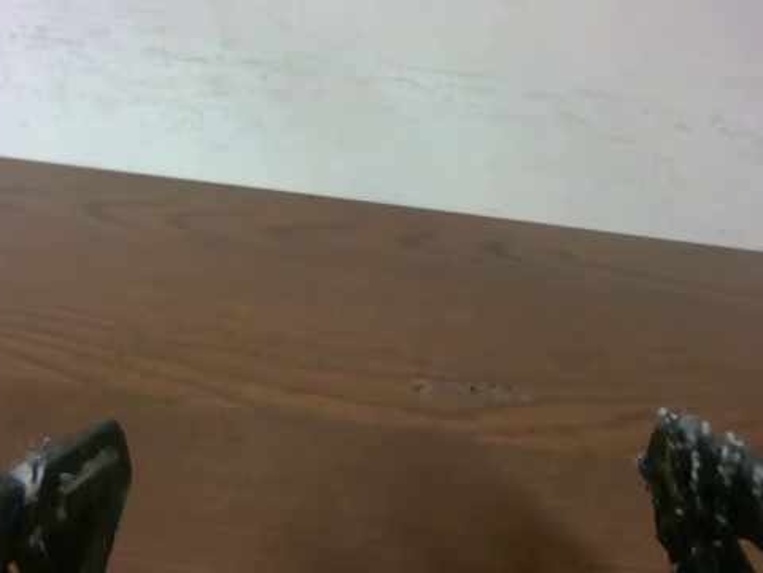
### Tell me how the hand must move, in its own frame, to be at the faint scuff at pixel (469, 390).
right by 6.3 cm, down by 14.4 cm and forward by 22.3 cm

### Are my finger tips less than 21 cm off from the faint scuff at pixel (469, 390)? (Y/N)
N

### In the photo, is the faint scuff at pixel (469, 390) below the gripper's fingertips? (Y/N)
N

